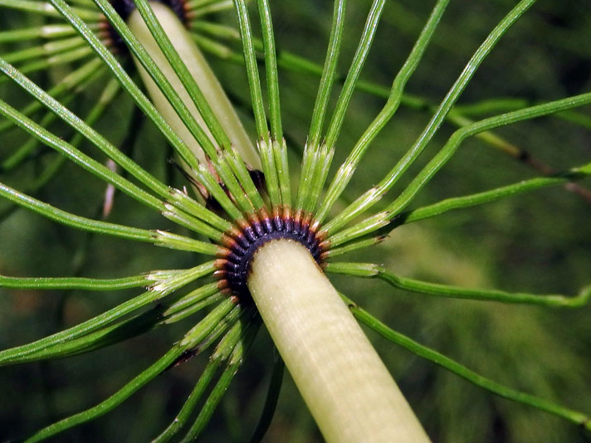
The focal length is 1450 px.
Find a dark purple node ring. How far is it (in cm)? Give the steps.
Position in the image: (258, 238)
Opposite edges: (214, 274), (311, 218)
Span in pixels = √((311 - 214)² + (274 - 218)²) = 112 px
Actual span ≈ 1.4 cm
Depth = focal length · actual span / span in pixels = 1450 · 1.4 / 112 = 18.1 cm
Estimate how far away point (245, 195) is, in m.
0.182
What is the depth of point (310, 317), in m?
0.171
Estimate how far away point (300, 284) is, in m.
0.174
